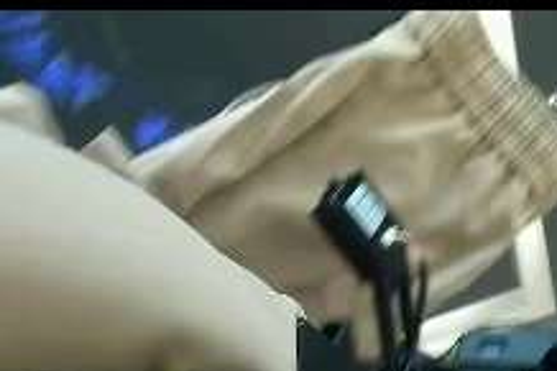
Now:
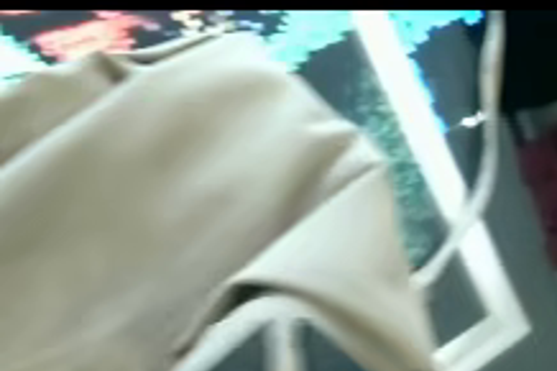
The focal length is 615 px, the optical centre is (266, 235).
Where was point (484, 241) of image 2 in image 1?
out of view
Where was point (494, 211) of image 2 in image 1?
out of view
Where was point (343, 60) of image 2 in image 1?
out of view
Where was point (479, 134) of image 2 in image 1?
out of view
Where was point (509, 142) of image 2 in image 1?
out of view
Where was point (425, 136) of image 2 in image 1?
out of view
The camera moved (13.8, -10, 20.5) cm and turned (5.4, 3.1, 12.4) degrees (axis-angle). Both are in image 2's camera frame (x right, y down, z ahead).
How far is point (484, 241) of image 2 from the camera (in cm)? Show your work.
Match in image 1: out of view, so can't triangulate
Estimated depth ~ 38.3 cm
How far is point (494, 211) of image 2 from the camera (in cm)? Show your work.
Match in image 1: out of view, so can't triangulate
Estimated depth ~ 38.8 cm
